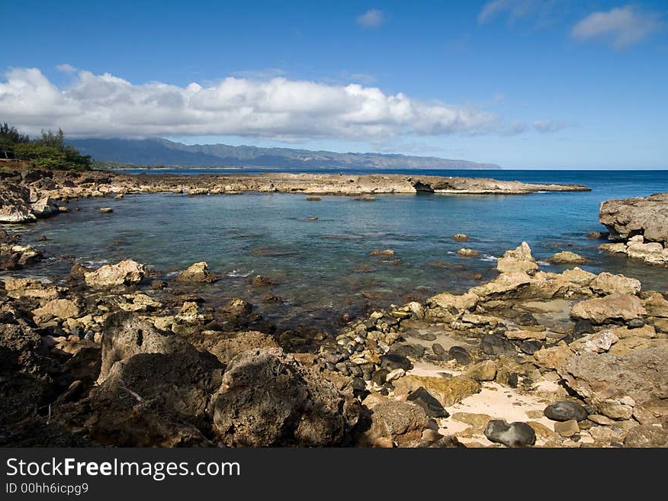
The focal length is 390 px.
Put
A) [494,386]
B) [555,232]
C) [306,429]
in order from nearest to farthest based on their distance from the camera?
[306,429] < [494,386] < [555,232]

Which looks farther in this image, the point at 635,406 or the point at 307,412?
the point at 635,406

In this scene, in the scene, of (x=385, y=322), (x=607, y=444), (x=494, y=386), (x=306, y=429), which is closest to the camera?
(x=306, y=429)

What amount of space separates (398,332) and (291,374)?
8.76m

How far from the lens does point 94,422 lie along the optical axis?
251 inches

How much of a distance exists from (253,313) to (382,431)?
1036 centimetres

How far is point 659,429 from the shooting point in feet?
26.5

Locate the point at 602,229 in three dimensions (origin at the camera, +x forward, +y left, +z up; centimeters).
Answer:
(4431, -3031, 232)

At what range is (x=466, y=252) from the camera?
3010 centimetres

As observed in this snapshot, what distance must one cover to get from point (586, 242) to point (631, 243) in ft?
18.8

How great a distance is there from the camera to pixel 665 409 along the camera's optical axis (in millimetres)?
9085

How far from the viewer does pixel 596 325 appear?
1579 cm

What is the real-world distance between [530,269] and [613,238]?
16966 mm

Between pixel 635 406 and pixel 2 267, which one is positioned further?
pixel 2 267

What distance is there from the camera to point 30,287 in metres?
18.5

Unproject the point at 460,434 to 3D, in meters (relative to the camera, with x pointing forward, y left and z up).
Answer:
(8.62, -2.77, -4.04)

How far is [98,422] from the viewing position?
20.4ft

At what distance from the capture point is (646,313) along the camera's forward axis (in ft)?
53.3

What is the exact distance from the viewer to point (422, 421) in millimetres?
8402

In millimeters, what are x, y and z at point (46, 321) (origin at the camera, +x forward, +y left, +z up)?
(14635, 10750, -2650)

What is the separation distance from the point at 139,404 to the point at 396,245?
2858 cm

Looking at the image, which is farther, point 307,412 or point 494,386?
point 494,386

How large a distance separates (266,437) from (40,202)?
52.5 m
